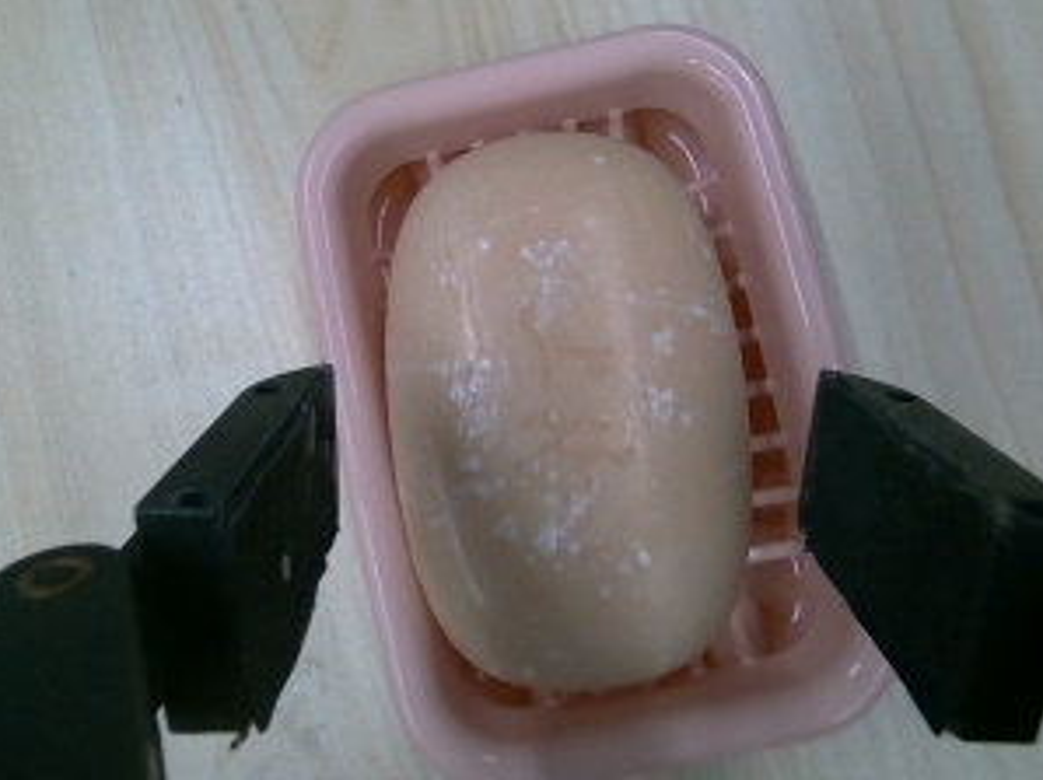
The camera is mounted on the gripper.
**Question:** The soap bar — how wide is it in reality in centimeters? Answer in JSON.
**Answer:** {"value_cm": 5.6}

**Question:** depth of the soap bar
(in centimeters) Answer in JSON.
**Answer:** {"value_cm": 11.6}

**Question:** How long is the soap bar, measured along its longest visible side in centimeters? Answer in JSON.
**Answer:** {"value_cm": 8.9}

**Question:** From where this photo was taken, how far away is the pink rounded-rectangle plastic soap dish in centimeters? Answer in JSON.
**Answer:** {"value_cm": 13.3}

